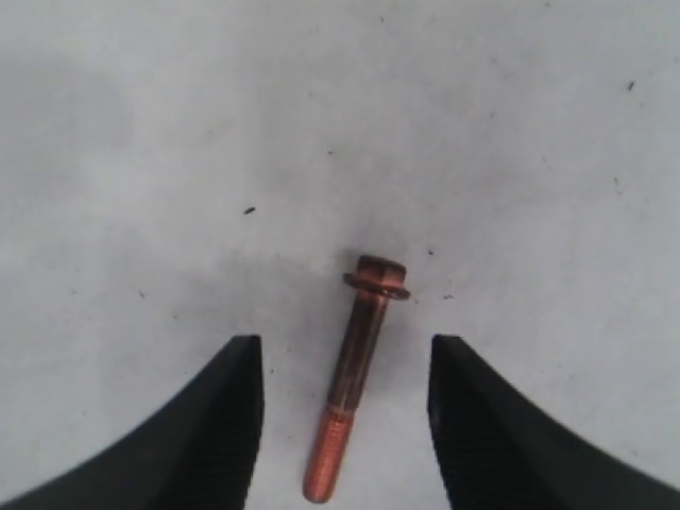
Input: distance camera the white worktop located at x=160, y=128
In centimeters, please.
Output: 15.2 cm
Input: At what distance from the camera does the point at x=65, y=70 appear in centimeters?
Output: 15.0 cm
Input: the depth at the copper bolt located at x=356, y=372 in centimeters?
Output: 15.0 cm
